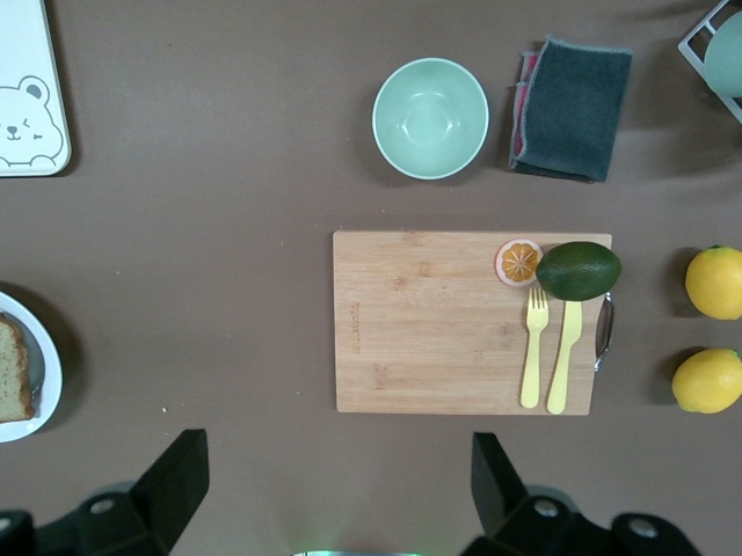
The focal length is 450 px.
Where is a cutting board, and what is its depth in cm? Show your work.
Location: (431, 333)
Endpoints: (471, 414), (472, 232)
Size in pixels = √((472 − 471)² + (414 − 232)²) = 182 px
Actual size ≈ 23.9 cm
Depth = focal length × actual size ÷ size in pixels = 450 × 23.9 ÷ 182 = 59.1 cm
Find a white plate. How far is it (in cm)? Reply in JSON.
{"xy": [44, 371], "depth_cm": 58.5}
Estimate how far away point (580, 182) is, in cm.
52.6
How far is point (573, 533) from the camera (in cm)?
9.9
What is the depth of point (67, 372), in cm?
60.6
